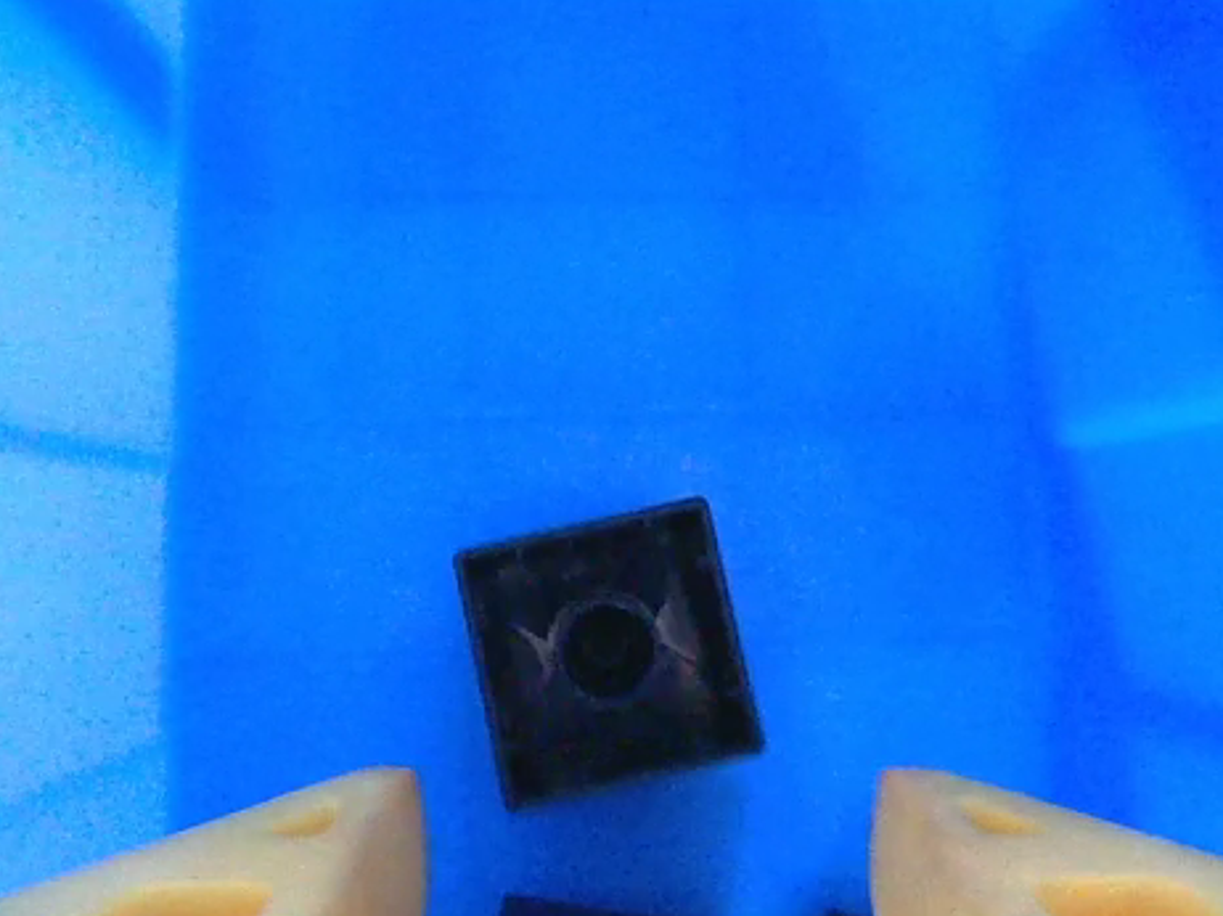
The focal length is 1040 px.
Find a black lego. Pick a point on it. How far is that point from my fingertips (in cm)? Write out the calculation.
Where the fingertips would meet: at (647, 828), depth: about 9.3 cm
Black lego: at (607, 647), depth: about 13.2 cm
Forward = object depth - fingertip depth = 13.2 - 9.3 = 3.9 cm
Right of the fingertips: about -0.5 cm
Down from the fingertips: about -0.8 cm
Total distance = sqrt(forward^2 + right^2 + down^2) = sqrt(3.9^2 + (-0.5)^2 + (-0.8)^2) = 4.0 cm
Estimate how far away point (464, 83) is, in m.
0.155
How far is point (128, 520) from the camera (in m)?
0.133
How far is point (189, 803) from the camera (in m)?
0.141
